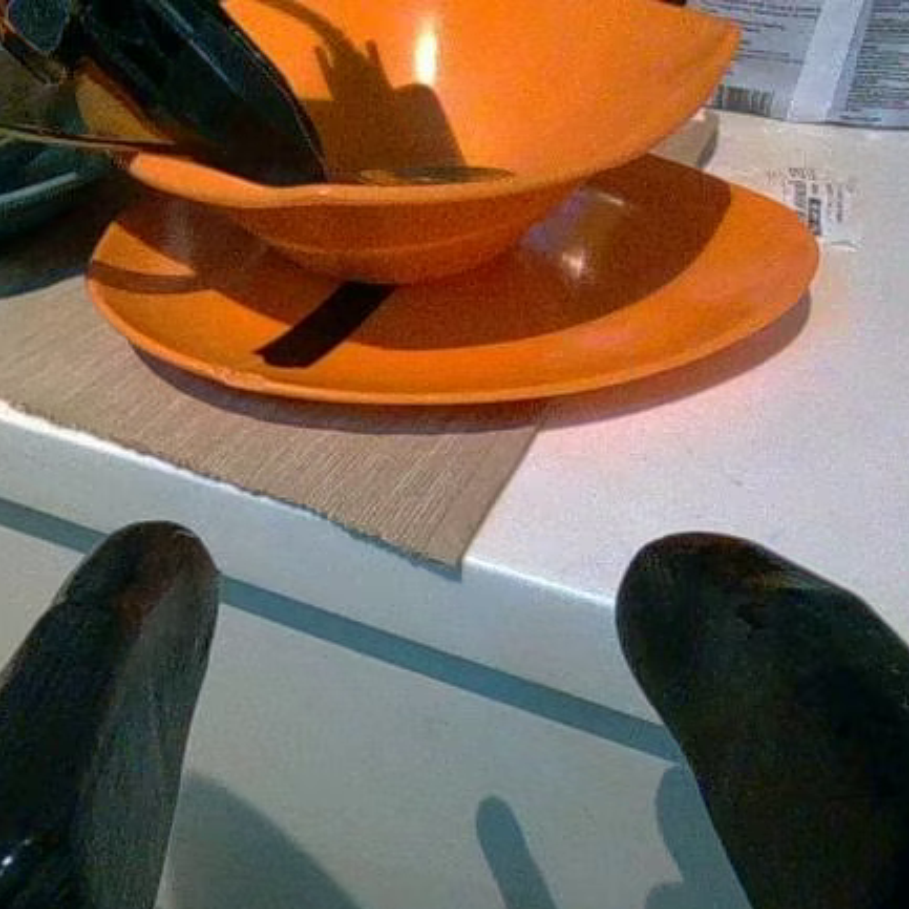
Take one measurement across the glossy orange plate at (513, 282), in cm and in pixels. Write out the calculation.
Physical span: about 20.5 cm
Edges: (105, 314), (815, 260)
Apparent span = sqrt((815 - 105)^2 + (314 - 260)^2) = 712 px
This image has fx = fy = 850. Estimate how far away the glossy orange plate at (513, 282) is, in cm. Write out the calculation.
Distance from the camera = focal length * physical span / apparent span = 850 * 20.5 / 712 = 24.5 cm
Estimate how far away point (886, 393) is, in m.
0.224
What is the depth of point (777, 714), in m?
0.074
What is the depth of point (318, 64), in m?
0.307
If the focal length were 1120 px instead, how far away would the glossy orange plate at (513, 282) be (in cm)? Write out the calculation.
Distance from the camera = focal length * physical span / apparent span = 1120 * 20.5 / 712 = 32.2 cm
